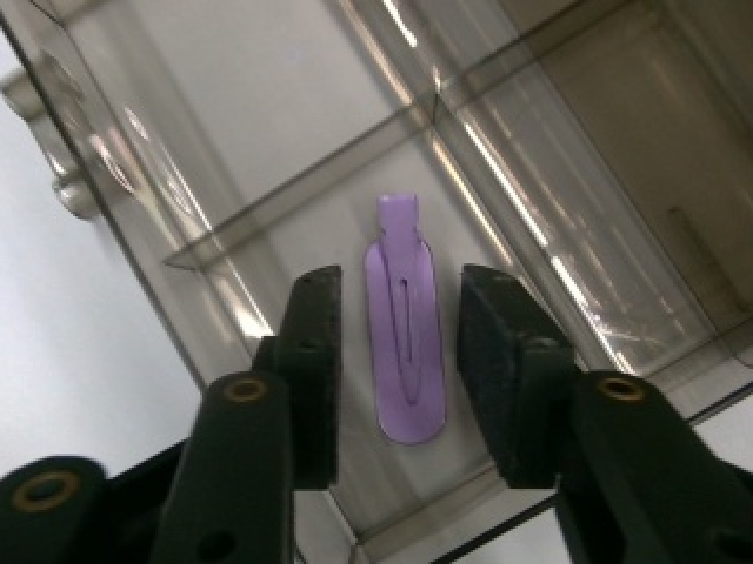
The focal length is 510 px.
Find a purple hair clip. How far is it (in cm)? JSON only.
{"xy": [405, 337], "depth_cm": 9.4}
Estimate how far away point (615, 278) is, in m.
0.11
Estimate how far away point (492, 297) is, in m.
0.08
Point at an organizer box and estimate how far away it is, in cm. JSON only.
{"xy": [217, 165], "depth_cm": 11.9}
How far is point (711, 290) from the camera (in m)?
0.11
